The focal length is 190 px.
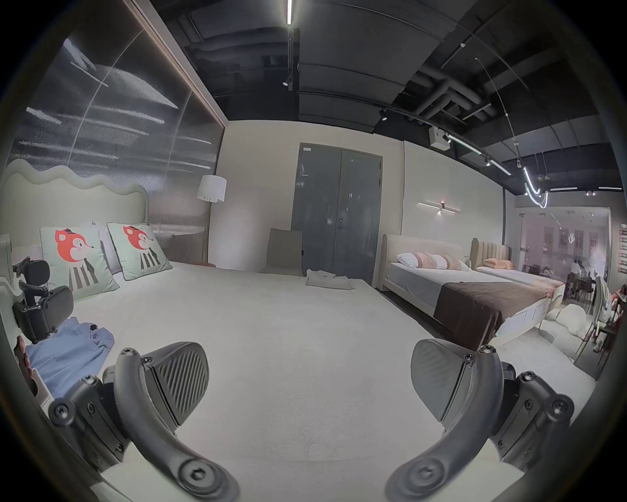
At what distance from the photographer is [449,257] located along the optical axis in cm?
274.2

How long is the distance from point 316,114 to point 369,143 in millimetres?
1044

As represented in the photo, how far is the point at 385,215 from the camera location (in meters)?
2.989

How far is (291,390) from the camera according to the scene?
31.9 cm

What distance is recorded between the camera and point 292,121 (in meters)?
2.677

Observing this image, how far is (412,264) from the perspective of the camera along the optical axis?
96.54 inches

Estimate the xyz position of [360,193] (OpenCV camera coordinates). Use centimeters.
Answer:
(77.1, -96.1, 292.0)

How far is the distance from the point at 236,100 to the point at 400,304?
14.461 ft

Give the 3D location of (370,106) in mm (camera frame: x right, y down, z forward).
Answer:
(823, -2110, 2081)

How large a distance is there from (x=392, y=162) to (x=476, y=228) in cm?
257.2

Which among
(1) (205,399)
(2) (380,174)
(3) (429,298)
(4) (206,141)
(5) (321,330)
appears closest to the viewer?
(1) (205,399)

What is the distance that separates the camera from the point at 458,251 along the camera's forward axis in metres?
2.910

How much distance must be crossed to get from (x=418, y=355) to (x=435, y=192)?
3.888 metres

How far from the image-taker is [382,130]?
2825 millimetres

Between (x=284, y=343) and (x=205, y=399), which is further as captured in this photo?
(x=284, y=343)

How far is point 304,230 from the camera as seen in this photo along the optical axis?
114.25 inches

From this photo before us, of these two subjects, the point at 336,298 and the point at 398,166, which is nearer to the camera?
the point at 336,298

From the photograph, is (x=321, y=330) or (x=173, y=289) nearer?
(x=321, y=330)

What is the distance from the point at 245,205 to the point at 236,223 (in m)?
0.320

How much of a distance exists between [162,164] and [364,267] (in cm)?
321.4

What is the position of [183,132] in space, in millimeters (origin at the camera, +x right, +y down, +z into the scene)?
(-1581, -1452, 1590)

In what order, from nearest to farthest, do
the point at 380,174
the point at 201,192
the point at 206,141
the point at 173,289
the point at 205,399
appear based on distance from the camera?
the point at 205,399, the point at 173,289, the point at 201,192, the point at 206,141, the point at 380,174

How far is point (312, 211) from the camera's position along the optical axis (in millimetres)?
2886
